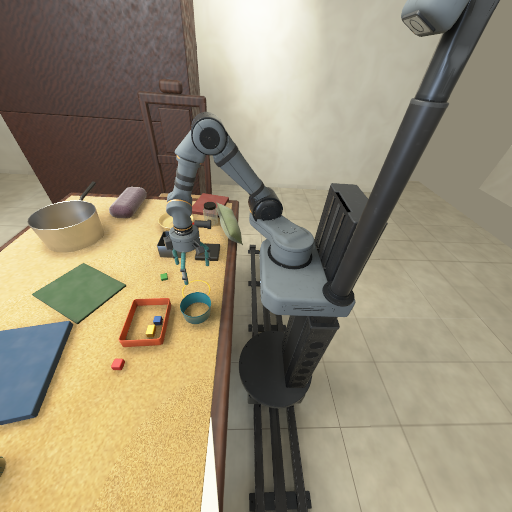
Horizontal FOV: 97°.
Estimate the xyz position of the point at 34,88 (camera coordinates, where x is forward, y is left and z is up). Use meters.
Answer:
(2.074, 2.029, 1.534)

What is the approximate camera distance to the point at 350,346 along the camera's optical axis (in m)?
1.727

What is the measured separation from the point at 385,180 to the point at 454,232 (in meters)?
3.631

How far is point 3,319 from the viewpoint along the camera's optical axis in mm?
844

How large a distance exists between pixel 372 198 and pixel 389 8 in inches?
137.22

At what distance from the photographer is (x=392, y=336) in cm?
181.6

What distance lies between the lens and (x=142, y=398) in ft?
2.246

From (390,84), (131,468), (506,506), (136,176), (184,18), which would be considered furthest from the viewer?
(390,84)

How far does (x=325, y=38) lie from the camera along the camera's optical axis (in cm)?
260.2

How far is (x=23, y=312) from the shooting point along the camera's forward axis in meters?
0.871

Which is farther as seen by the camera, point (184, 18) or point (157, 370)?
point (184, 18)

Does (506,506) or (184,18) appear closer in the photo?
(506,506)

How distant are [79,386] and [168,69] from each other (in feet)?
8.058

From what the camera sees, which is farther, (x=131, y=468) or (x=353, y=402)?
(x=353, y=402)

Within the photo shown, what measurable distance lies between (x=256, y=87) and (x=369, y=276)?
268.3 centimetres

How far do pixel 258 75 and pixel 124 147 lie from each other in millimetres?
1835

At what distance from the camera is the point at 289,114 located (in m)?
3.089

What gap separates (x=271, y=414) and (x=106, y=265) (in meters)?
1.230

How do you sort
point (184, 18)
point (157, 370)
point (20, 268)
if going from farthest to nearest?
1. point (184, 18)
2. point (20, 268)
3. point (157, 370)

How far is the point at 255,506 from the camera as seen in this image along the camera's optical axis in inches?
41.63

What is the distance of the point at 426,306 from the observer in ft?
6.800

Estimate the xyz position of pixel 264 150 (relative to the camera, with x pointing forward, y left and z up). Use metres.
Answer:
(3.387, -0.127, 1.578)

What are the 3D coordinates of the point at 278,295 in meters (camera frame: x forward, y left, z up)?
(0.634, -0.063, -0.111)
